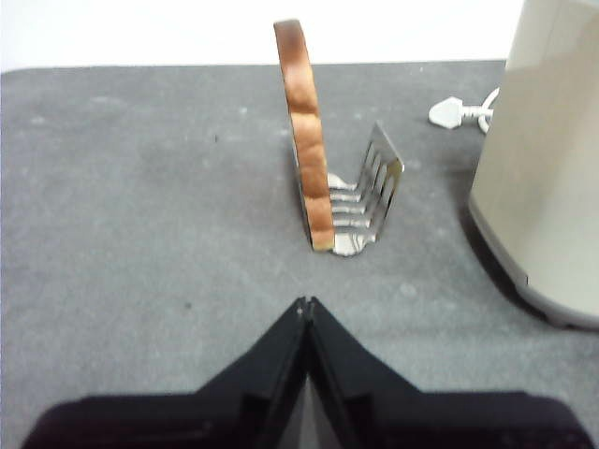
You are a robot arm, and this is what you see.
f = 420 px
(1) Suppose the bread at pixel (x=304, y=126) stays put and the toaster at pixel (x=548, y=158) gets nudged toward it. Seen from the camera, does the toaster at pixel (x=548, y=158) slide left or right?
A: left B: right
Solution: A: left
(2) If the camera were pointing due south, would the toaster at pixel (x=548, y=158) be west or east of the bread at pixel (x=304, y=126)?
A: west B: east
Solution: A: west
